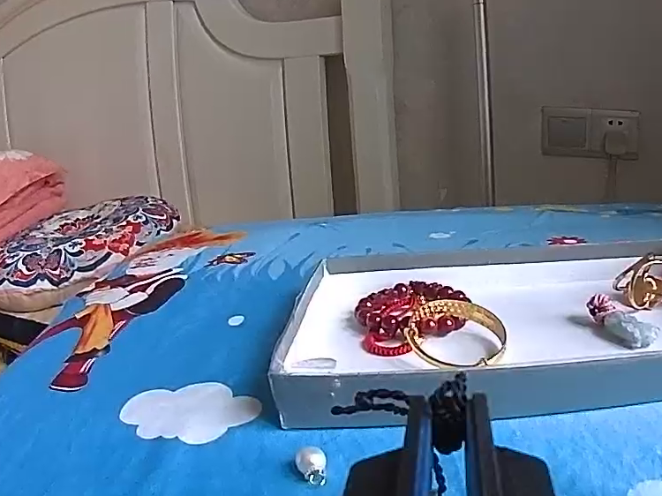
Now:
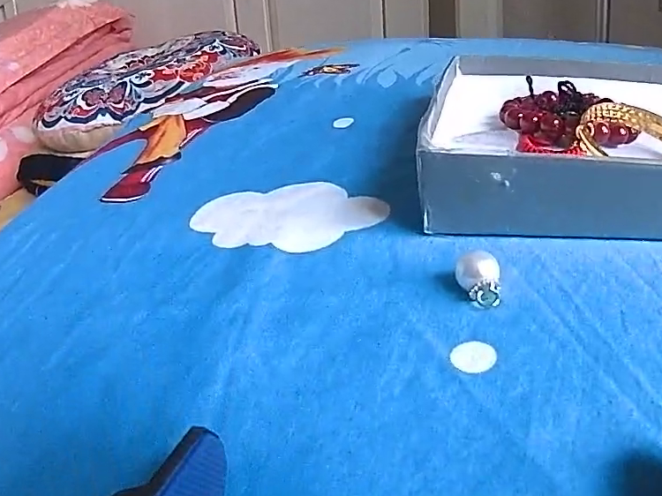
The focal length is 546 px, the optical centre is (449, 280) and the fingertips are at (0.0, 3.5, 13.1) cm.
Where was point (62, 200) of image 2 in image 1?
[20, 381]
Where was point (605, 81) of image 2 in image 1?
[450, 268]
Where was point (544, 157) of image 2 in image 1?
[370, 366]
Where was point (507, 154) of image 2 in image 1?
[331, 373]
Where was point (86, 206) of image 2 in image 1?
[40, 391]
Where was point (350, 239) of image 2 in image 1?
[232, 433]
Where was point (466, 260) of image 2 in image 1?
[302, 453]
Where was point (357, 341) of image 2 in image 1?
out of view
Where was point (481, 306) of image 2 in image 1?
[313, 486]
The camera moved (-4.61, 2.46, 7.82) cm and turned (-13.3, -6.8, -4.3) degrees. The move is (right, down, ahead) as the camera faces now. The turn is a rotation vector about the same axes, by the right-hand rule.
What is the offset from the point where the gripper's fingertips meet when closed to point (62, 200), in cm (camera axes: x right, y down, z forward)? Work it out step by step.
Match in image 1: (20, 381)
Lens distortion: too large to triangulate
Estimated depth ≈ 25.6 cm
Right of the camera ≈ -22.5 cm
Down from the camera ≈ -4.6 cm
Offset = (right, down, depth) - fingertips = (-22.5, -4.6, 25.6) - (0.0, 3.5, 13.1) = (-22.5, -8.1, 12.5) cm
Between the fingers? no
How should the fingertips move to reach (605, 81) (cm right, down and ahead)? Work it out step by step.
Match in image 1: (450, 268)
Lens distortion: too large to triangulate
Estimated depth ≈ 32.1 cm
Right of the camera ≈ 10.0 cm
Down from the camera ≈ -12.6 cm
Offset = (right, down, depth) - fingertips = (10.0, -12.6, 32.1) - (0.0, 3.5, 13.1) = (10.0, -16.1, 19.0) cm
Between the fingers? no
